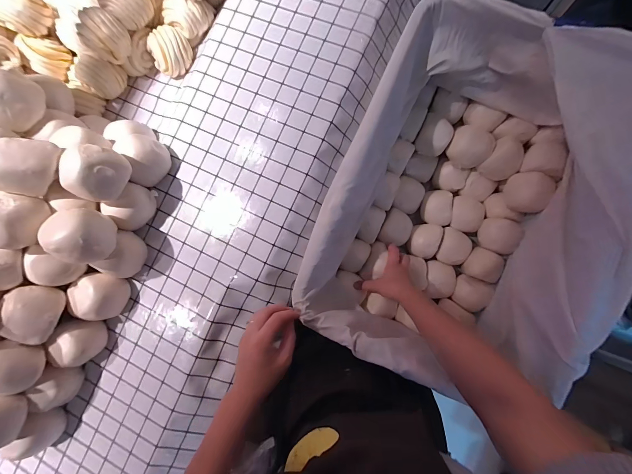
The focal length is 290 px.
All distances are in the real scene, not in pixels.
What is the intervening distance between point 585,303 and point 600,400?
4.651 feet

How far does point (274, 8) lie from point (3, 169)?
531 mm

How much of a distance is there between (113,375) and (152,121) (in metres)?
0.54

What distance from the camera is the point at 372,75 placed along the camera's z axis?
1.856ft

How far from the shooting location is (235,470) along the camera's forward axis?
0.34 metres

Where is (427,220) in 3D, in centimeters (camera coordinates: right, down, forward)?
(27.6, -4.1, 71.5)

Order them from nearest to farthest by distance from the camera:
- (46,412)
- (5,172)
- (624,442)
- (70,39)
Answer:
(5,172) → (46,412) → (70,39) → (624,442)

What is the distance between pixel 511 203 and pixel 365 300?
39.0 centimetres

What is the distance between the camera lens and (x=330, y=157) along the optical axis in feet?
1.81

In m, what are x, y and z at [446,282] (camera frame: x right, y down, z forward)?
(0.309, 0.108, 0.686)

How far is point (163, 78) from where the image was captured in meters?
0.64

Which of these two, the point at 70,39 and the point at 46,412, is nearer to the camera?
the point at 46,412

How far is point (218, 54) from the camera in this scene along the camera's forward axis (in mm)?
575

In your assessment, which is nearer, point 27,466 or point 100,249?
point 100,249

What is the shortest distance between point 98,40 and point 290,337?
653 mm

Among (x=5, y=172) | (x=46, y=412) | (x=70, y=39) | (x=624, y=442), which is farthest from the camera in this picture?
(x=624, y=442)

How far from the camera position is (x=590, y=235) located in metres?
0.45

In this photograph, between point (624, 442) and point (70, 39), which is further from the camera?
point (624, 442)

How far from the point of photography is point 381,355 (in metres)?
0.45

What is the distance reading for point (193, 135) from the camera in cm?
57.3

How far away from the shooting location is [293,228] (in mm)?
542

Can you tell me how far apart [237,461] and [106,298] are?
37.4 cm

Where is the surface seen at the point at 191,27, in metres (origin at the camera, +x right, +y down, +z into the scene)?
(-0.255, -0.430, 0.586)
